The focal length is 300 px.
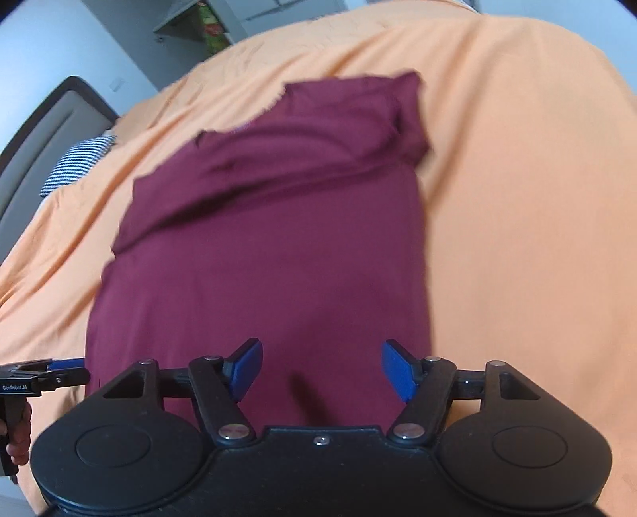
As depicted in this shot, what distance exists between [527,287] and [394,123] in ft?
0.597

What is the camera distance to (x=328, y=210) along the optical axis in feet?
0.787

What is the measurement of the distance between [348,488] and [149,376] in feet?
0.220

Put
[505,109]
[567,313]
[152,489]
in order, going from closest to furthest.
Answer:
[152,489]
[567,313]
[505,109]

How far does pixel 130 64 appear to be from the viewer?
5.533 ft

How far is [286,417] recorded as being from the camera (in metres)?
0.175

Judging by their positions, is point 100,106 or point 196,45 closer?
point 100,106

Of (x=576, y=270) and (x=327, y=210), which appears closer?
(x=576, y=270)

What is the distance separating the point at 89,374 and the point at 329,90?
1.505 ft

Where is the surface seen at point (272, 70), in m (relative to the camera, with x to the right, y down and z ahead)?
(-0.090, -0.357, 0.418)

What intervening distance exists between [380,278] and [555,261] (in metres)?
0.125

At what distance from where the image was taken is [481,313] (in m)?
0.170

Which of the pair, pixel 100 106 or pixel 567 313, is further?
pixel 100 106

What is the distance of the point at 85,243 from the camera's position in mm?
468

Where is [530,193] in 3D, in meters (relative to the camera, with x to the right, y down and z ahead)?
(0.154, -0.065, 0.181)

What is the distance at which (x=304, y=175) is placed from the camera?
0.272 metres

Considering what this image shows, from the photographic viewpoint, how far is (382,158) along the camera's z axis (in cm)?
23.9

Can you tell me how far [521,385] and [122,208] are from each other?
22.61 inches

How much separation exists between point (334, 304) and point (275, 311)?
0.044m

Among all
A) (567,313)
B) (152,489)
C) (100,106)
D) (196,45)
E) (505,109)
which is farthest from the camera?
(196,45)

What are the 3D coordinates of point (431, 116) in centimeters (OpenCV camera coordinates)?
(10.2, -15.6, 24.5)

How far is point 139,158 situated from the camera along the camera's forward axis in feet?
1.613

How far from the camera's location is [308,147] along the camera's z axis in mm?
291
